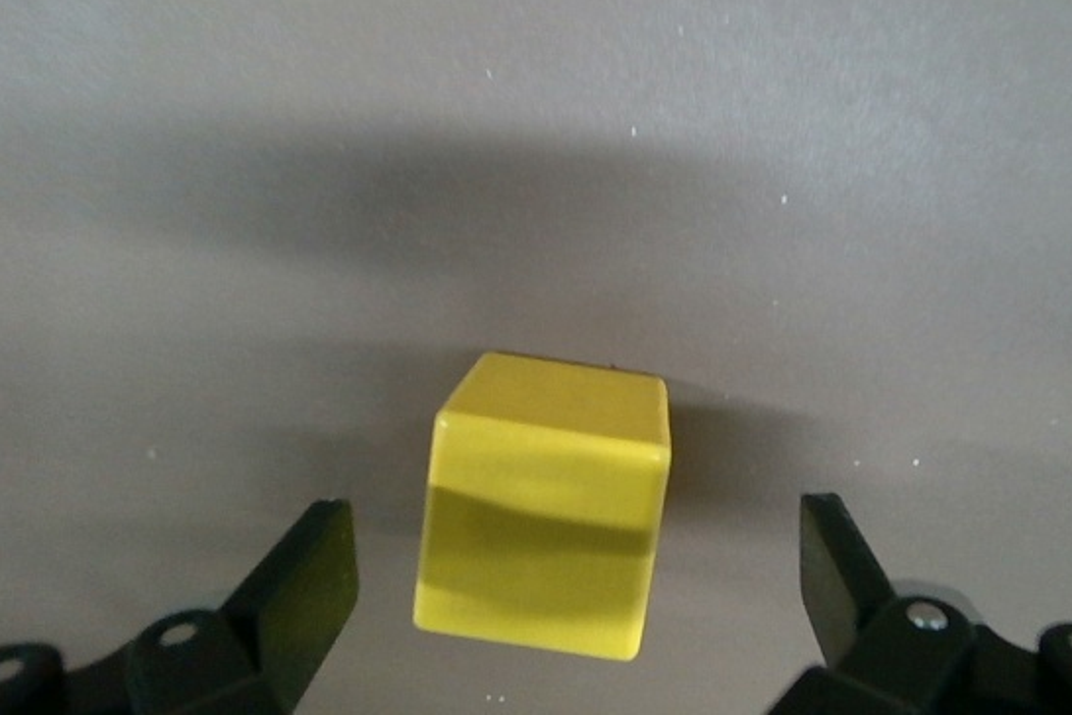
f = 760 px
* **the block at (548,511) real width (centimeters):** 5.1
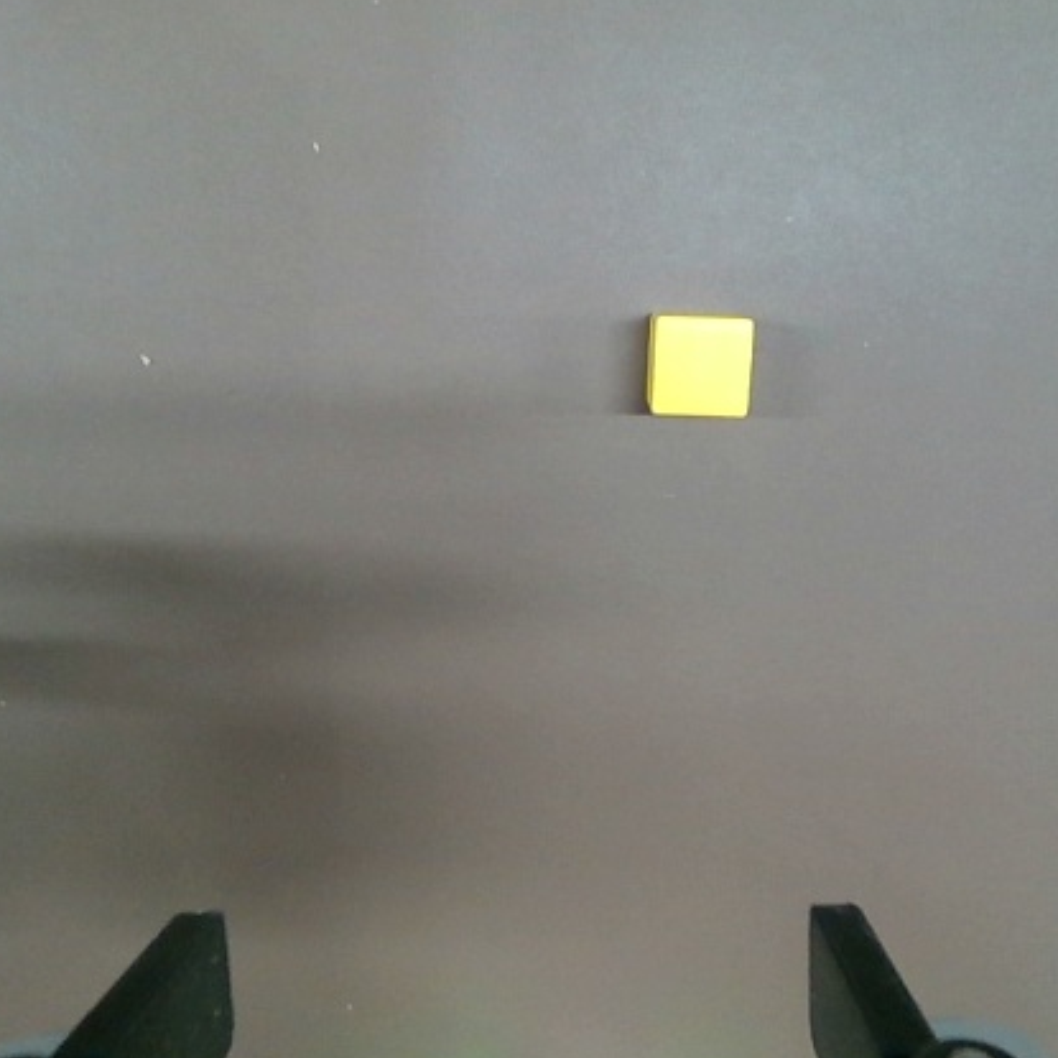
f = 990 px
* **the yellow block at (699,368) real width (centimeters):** 5.7
